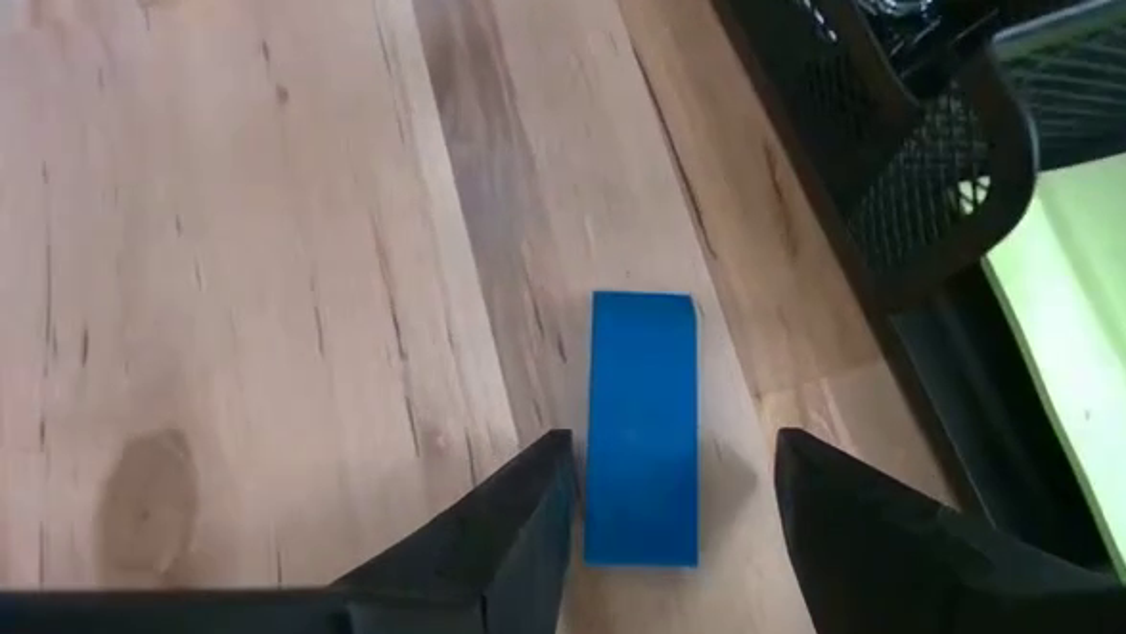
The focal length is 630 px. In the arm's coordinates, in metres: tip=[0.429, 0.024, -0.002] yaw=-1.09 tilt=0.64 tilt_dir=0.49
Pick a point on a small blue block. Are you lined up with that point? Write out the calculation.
Small blue block: pixel (642, 426)
Going straight down, the gripper lands at: (682, 453)
Error right in the picture ~ -0.007 m
Error up in the picture ~ 0.004 m
Picture right, in the arm's axes = (cos(yaw), sin(yaw)) = (cos(-1.09), sin(-1.09)) = (0.462, -0.887)
Picture up, in the arm's axes = (-sin(yaw), cos(yaw)) = (0.887, 0.462)
Move = error right * picture right + error up * picture up = -0.007 * (0.462, -0.887) + 0.004 * (0.887, 0.462) = (0.000, 0.008) m
New position = tip + move = (0.429, 0.024) + (0.000, 0.008) = (0.429, 0.032) m
Length of the move = sqrt(0.000**2 + 0.008**2) = 0.008 m
Lined up (within 0.02 m)? 0.008 < 0.02, so yes
